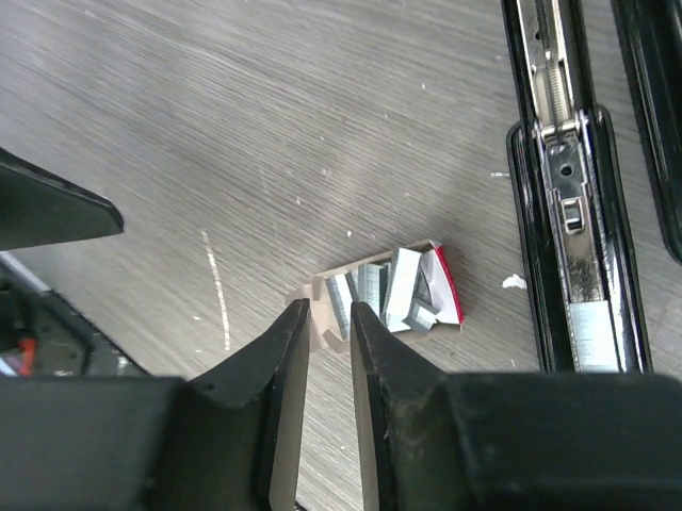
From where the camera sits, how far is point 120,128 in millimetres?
282

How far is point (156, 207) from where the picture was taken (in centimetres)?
27.9

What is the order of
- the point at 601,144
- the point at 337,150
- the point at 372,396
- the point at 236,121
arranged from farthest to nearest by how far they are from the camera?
the point at 236,121
the point at 337,150
the point at 601,144
the point at 372,396

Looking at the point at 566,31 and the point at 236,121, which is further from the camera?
the point at 236,121

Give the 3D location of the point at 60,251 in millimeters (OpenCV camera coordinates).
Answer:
(-225, -7, 339)

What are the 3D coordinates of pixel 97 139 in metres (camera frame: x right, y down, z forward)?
(-0.169, -0.086, 0.295)

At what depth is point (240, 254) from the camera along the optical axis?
0.25 meters

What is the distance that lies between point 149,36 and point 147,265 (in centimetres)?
14.8

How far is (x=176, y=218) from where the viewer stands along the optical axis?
272 mm

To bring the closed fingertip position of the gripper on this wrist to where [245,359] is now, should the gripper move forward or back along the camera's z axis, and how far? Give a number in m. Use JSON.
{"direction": "back", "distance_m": 0.058}

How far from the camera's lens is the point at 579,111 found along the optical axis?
14.1cm

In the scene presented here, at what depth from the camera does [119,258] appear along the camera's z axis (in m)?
0.30

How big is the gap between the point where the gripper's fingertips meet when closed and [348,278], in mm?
68

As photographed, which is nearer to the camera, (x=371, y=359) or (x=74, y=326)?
(x=371, y=359)

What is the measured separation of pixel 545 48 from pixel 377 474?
147 mm

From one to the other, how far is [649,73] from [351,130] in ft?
0.39

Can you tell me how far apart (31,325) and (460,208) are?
369 millimetres

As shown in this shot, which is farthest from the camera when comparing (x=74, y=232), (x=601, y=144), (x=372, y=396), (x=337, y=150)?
(x=337, y=150)

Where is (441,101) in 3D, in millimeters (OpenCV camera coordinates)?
(47, -71, 186)

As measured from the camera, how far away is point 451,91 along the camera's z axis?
183 mm

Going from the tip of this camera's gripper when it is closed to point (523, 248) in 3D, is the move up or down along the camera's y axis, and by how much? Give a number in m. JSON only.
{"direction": "up", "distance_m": 0.023}

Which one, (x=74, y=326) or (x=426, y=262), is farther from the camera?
(x=74, y=326)

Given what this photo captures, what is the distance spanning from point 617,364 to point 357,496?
0.17 meters

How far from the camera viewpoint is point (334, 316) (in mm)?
223

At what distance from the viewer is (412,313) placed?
0.20m

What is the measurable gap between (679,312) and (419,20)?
16.0 cm

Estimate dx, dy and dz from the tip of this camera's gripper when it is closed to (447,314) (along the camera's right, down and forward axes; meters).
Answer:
(0.053, 0.007, 0.040)
